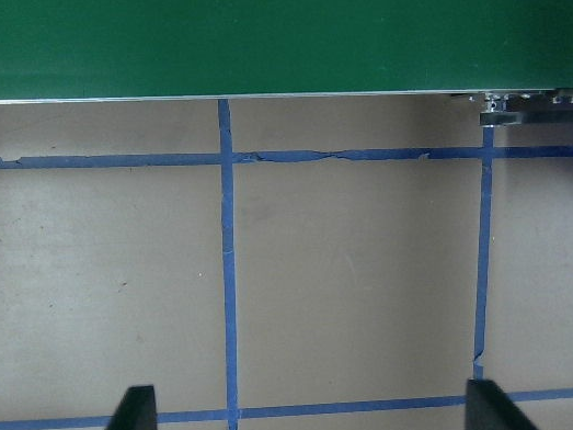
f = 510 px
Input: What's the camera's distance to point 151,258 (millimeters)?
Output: 451 mm
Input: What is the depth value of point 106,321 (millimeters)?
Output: 455 mm
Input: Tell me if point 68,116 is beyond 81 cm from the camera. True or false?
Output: False
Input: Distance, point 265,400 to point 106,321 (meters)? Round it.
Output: 0.16 m
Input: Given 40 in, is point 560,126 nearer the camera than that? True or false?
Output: True
